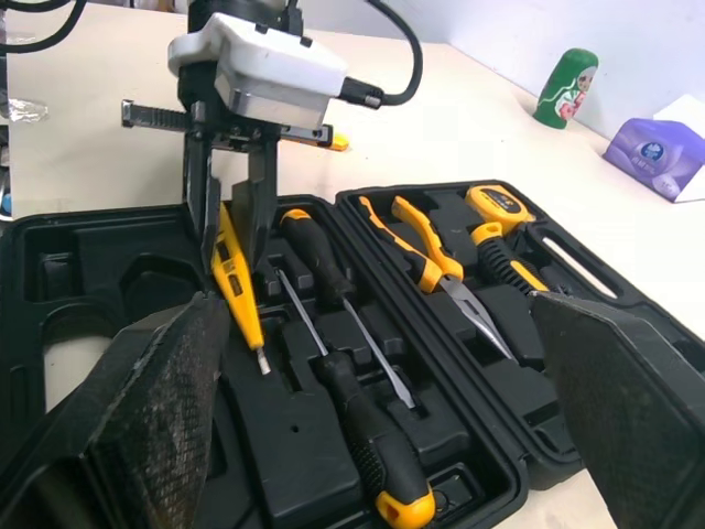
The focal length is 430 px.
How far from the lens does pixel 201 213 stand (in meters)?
0.244

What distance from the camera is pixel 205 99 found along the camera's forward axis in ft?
0.722

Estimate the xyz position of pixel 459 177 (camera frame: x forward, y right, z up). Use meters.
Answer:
(0.461, 0.114, 0.094)

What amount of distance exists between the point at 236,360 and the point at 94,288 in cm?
8.4

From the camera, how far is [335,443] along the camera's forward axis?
0.189m

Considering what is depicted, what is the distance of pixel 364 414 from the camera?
0.196 meters

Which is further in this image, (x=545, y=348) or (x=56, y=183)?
(x=56, y=183)

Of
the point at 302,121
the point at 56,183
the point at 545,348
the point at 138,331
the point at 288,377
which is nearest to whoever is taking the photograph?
the point at 138,331

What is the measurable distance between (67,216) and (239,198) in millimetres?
96

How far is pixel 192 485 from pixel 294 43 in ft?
0.493

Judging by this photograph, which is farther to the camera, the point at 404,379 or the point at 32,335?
the point at 404,379

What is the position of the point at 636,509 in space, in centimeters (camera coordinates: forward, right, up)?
(6.5, 4.3, -3.7)

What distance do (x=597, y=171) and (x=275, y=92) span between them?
54.8 cm

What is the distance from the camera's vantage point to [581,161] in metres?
0.590

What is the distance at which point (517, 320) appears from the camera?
265 millimetres

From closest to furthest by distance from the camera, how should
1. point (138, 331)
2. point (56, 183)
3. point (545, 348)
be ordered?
1. point (138, 331)
2. point (545, 348)
3. point (56, 183)

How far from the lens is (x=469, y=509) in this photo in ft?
0.597

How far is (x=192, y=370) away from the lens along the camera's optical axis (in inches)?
2.95

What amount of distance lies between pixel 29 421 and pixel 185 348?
0.453 ft

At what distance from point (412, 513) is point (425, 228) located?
0.198m

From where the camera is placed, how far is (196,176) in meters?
0.241

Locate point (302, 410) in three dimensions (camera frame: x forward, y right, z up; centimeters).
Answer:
(19.7, -2.3, -6.5)
